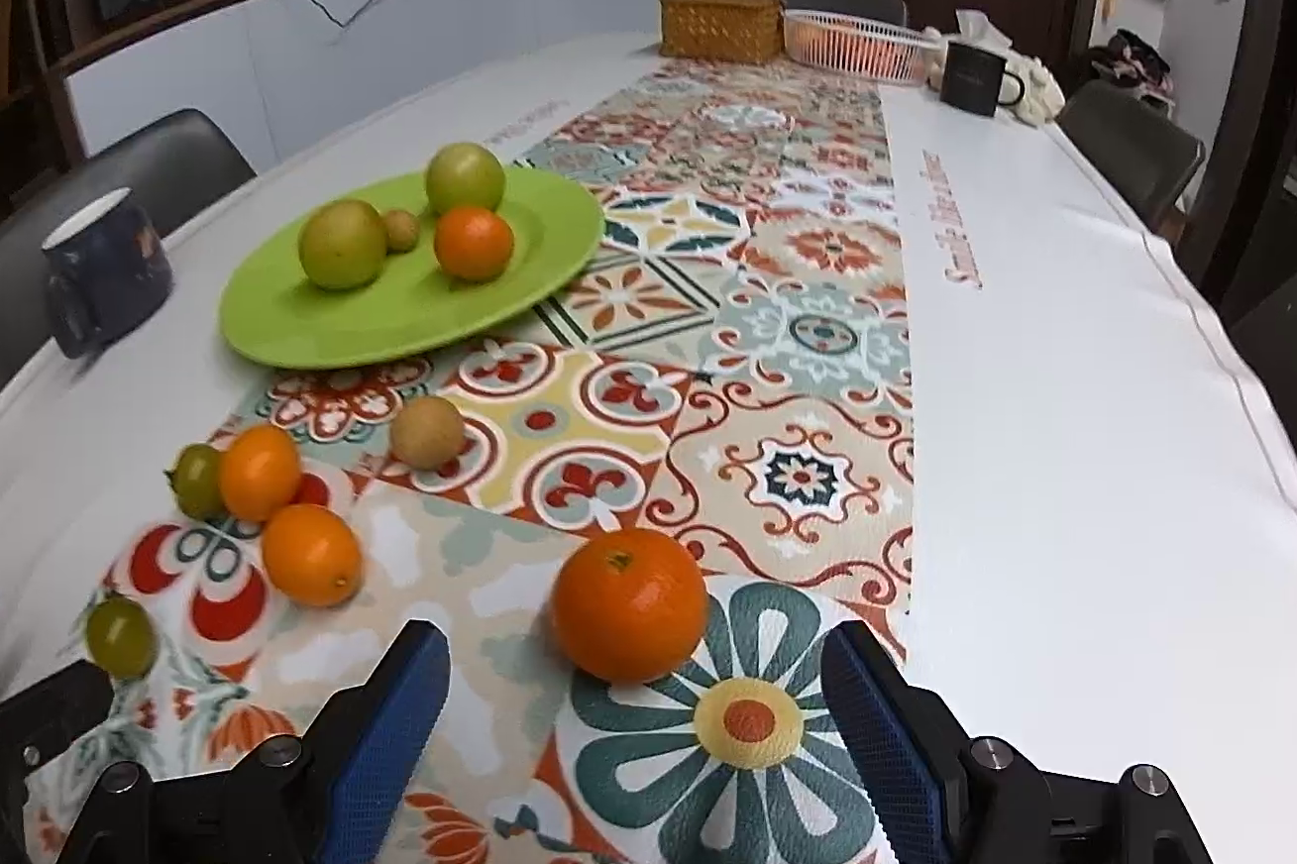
[request] I'm trying to figure out which is smaller in real life, the orange at (628, 602) or the small tan fruit at (430, 428). Which is it?
[reply] small tan fruit
[request] Which horizontal direction does the orange at (628, 602) take toward the small tan fruit at (430, 428) in this image, right or left?
[reply] left
[request] In the image, is the orange at (628, 602) up or down from the small tan fruit at (430, 428)?
[reply] down
[request] What depth direction, closer to the camera or farther from it, takes the large yellow-green fruit at (464, 173) to the small tan fruit at (430, 428)?
[reply] closer
